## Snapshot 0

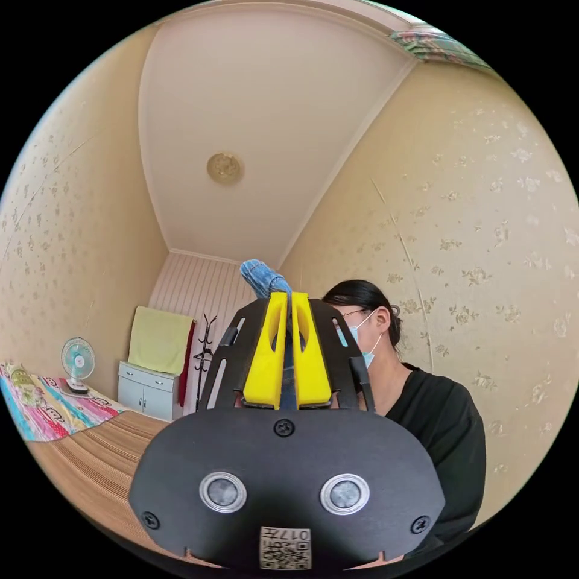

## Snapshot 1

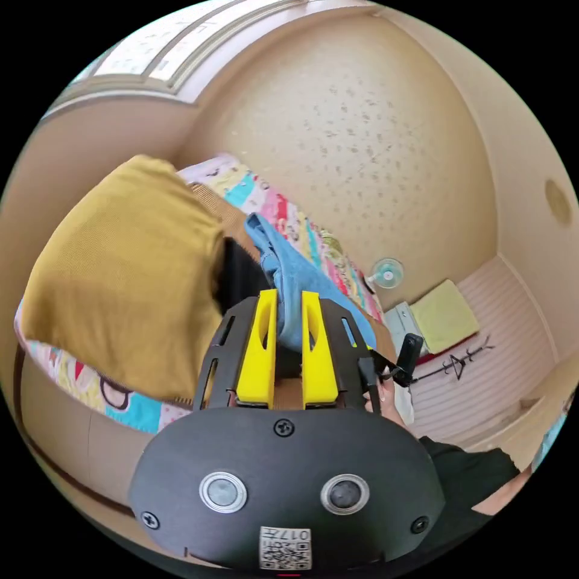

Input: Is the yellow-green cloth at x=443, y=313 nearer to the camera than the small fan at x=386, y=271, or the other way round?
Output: small fan
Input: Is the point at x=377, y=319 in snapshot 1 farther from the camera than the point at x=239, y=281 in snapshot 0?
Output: no
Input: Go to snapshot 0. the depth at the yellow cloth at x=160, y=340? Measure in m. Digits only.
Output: 2.25
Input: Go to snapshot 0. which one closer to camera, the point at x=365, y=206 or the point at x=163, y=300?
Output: point at x=365, y=206
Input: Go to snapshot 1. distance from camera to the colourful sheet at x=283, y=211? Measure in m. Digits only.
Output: 1.33
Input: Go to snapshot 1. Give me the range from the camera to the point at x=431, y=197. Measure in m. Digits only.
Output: 1.49
